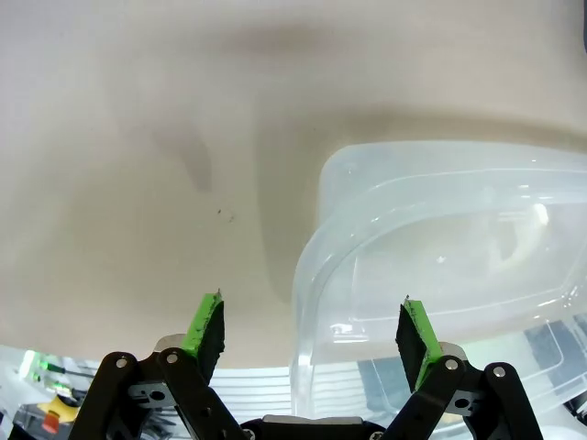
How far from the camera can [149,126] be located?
15.9 centimetres

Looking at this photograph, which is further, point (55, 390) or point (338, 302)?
point (55, 390)

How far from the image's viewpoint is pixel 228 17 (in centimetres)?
13.5

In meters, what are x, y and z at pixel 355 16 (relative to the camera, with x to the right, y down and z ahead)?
(0.030, -0.101, 0.138)

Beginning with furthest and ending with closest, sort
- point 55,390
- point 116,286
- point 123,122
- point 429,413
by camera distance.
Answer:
point 55,390 → point 116,286 → point 123,122 → point 429,413

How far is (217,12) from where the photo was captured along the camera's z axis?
13.3 cm

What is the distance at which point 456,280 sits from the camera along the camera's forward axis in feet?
0.761

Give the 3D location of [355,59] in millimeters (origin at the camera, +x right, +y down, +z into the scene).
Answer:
(31, -83, 150)

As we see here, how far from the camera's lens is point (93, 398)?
0.258 feet

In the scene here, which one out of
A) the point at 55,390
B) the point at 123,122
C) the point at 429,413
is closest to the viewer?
the point at 429,413

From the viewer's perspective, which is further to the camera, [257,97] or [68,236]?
[68,236]

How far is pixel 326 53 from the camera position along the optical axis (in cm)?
14.8

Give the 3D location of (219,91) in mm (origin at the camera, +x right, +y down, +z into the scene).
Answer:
(-37, -67, 154)

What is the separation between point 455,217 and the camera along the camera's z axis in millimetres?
202

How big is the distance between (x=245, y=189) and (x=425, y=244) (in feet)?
0.404

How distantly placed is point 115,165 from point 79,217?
49 millimetres

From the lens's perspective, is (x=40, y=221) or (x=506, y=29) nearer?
(x=506, y=29)

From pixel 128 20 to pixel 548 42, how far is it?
0.795 ft

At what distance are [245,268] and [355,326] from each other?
4.00 inches

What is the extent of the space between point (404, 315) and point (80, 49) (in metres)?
0.208

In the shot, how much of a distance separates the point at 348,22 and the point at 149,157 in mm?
126

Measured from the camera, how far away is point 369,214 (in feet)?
0.641

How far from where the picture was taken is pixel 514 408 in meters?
0.074
